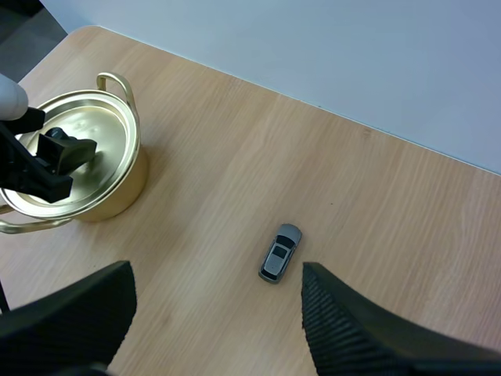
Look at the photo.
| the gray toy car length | 7 centimetres |
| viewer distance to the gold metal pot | 33 centimetres |
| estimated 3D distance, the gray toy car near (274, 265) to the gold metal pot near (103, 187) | 20 centimetres |
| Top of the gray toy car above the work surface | 2 centimetres |
